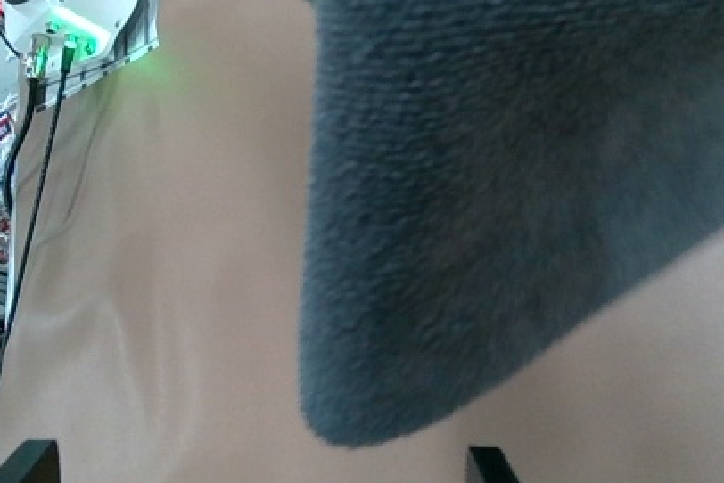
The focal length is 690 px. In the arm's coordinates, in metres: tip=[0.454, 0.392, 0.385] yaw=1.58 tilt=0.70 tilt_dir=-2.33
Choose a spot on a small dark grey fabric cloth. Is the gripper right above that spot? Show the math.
Small dark grey fabric cloth: pixel (553, 98)
Going straight down, the gripper lands at: (586, 454)
Offset right in the picture ≈ 0.083 m (measured in the arm's xy plane; from this camera angle, the point appears left of the landing spot)
Offset up in the picture ≈ 0.049 m
Picture right, in the arm's axes = (cos(yaw), sin(yaw)) = (cos(1.58), sin(1.58)) = (-0.009, 1.000)
Picture up, in the arm's axes = (-sin(yaw), cos(yaw)) = (-1.000, -0.009)
Move = offset right · picture right + offset up · picture up = 0.083 · (-0.009, 1.000) + 0.049 · (-1.000, -0.009) = (-0.050, 0.083) m
Target = tip + move = (0.454, 0.392) + (-0.050, 0.083) = (0.404, 0.475) m
Length of the move = √((-0.050)² + 0.083²) = 0.097 m
Lined up (within 0.02 m)? 0.097 ≥ 0.02, so no
